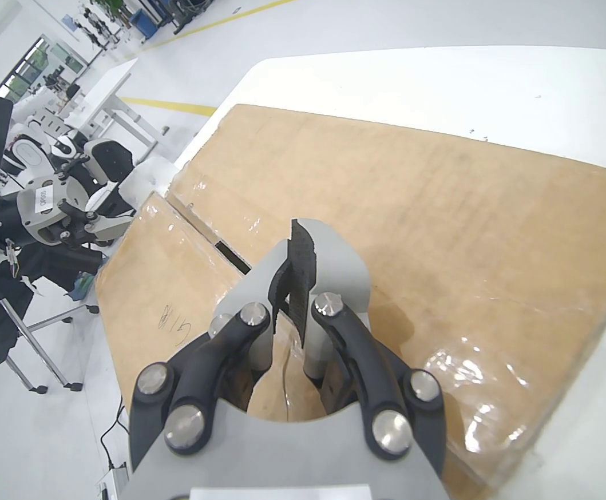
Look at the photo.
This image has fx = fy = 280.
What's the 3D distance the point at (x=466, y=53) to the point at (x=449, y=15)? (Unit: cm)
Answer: 136.5
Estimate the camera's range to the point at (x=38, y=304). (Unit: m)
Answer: 2.156
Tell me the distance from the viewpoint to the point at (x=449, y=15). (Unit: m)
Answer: 1.268
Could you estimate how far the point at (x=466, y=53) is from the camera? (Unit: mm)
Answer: 362
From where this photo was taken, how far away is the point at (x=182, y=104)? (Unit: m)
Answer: 2.567
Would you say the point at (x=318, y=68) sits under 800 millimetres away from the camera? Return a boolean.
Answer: True
